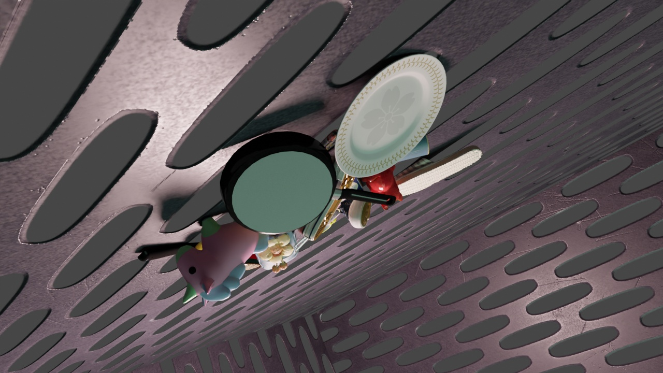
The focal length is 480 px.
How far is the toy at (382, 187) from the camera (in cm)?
114.4
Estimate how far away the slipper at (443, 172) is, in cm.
125.9
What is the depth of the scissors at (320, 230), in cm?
114.8
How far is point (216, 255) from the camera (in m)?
0.937
